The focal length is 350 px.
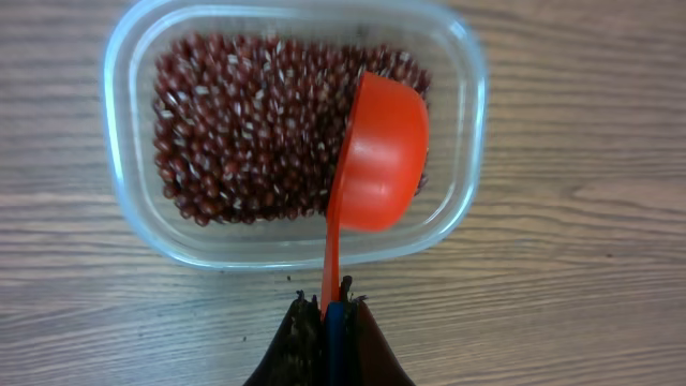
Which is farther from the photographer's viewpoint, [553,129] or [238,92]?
[553,129]

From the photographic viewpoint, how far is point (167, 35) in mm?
134

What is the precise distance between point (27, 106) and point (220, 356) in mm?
188

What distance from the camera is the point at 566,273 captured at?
0.30 meters

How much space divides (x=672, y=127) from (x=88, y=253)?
44.3 cm

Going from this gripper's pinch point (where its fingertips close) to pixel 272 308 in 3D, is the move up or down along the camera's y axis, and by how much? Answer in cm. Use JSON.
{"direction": "down", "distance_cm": 4.6}

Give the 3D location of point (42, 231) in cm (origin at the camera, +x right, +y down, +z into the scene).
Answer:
(-17.0, 2.3, 19.7)

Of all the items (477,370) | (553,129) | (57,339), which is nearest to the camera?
(57,339)

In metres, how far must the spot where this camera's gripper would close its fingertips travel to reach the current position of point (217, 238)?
0.09

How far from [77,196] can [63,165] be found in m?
0.02

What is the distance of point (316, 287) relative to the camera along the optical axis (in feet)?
0.80

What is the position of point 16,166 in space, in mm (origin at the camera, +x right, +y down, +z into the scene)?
(-175, -13, 187)

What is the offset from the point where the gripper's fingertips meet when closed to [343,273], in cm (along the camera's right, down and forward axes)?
(0.3, 2.4, 15.2)

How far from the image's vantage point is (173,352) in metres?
0.23

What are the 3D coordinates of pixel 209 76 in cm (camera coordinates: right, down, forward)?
(-5.8, -5.1, 15.5)

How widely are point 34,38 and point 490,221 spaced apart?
303mm

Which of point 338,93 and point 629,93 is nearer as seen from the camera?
point 338,93

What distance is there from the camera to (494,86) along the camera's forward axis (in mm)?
240

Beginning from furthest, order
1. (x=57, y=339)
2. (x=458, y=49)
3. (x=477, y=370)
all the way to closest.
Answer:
(x=477, y=370) > (x=57, y=339) > (x=458, y=49)

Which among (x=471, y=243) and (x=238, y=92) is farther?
(x=471, y=243)

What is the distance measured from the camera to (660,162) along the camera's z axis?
11.52 inches

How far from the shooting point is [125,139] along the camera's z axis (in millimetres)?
132

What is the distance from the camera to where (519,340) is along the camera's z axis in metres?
0.30

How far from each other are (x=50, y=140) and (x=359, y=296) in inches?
8.35

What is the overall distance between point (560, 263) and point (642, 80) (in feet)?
0.52

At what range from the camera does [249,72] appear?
6.37 inches

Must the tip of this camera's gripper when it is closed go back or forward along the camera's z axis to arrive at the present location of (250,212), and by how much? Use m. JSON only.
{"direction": "forward", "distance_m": 0.084}
